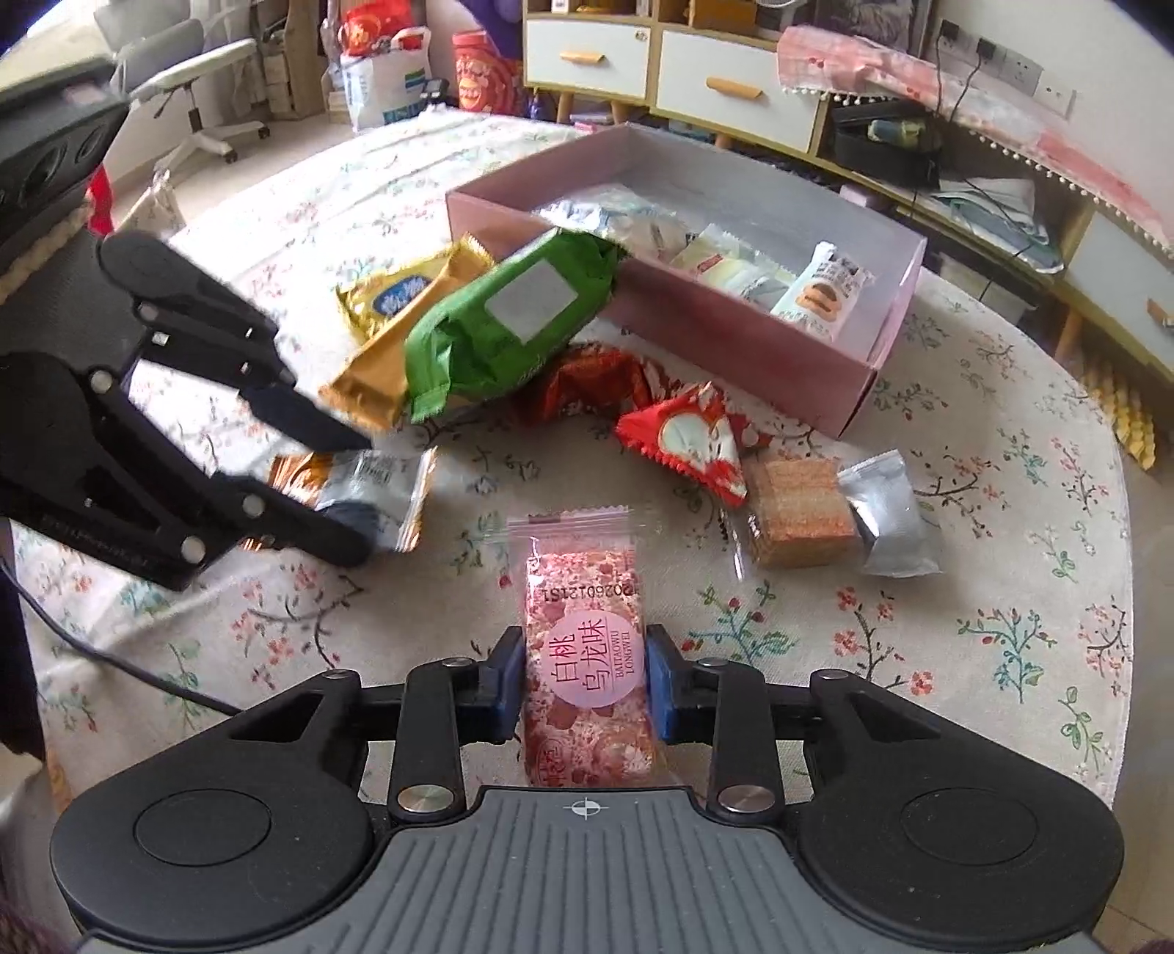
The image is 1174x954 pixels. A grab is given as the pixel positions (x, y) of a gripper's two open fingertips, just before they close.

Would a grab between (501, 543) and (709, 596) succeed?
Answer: No

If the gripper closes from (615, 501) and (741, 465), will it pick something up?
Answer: No

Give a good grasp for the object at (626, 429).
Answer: [[586, 451], [765, 508]]

